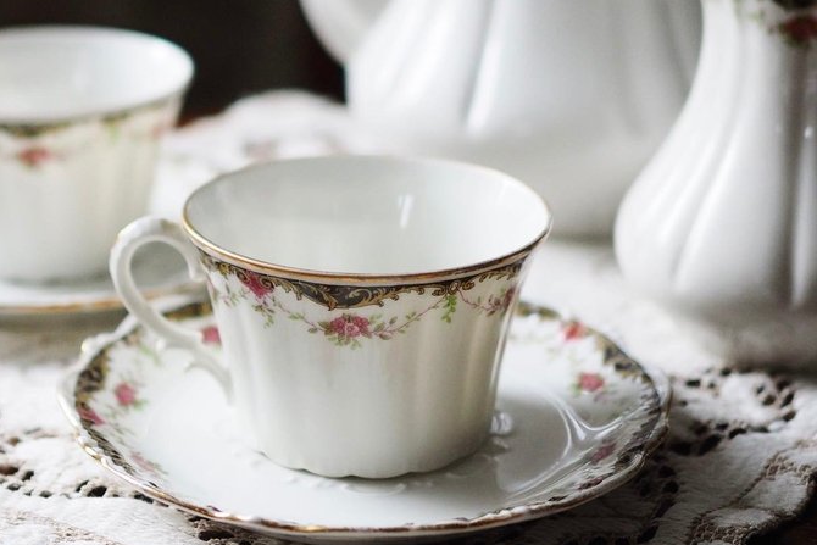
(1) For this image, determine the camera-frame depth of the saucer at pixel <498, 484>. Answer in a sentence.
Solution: From where the picture was taken, the saucer at pixel <498, 484> is about 48.2 centimetres away.
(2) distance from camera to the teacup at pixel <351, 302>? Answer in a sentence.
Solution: The z-distance from the camera to the teacup at pixel <351, 302> is 46.4 centimetres.
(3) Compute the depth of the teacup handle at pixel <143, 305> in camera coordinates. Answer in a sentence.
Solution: Looking through the camera, the teacup handle at pixel <143, 305> is about 51.7 centimetres away.
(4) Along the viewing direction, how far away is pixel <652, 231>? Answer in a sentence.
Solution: The distance between the lens and pixel <652, 231> is 54.4 centimetres.
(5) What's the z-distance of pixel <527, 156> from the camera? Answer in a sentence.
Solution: The depth of pixel <527, 156> is 59.8 centimetres.
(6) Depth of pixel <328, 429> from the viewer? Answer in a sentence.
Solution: The distance between the lens and pixel <328, 429> is 48.1 centimetres.
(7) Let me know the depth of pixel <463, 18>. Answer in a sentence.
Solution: In camera coordinates, pixel <463, 18> has a depth of 61.1 centimetres.
